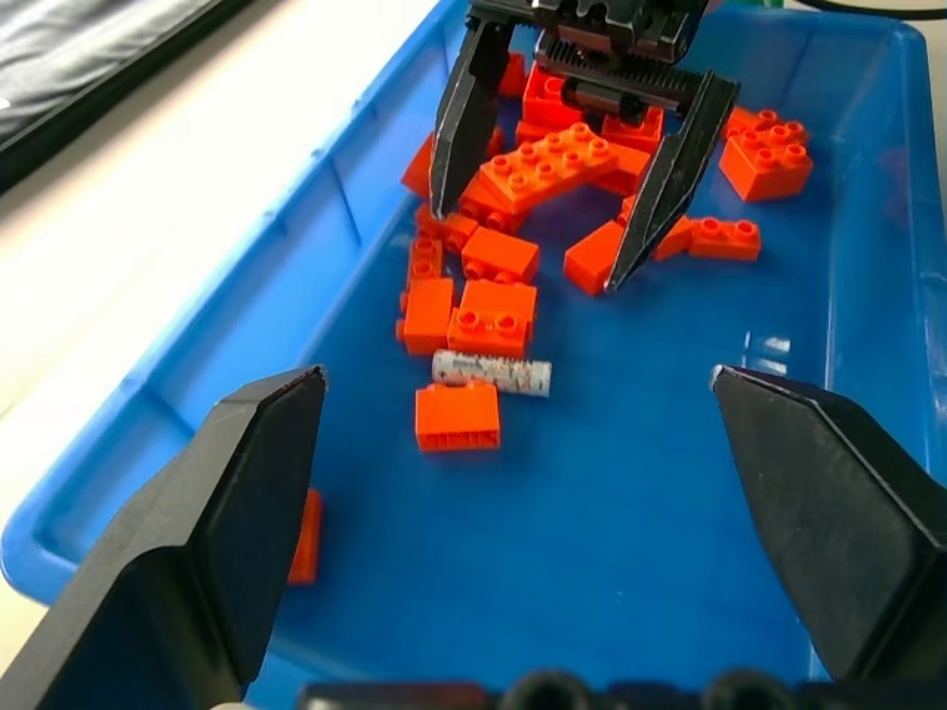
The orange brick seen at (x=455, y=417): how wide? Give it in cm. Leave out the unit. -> 2.9
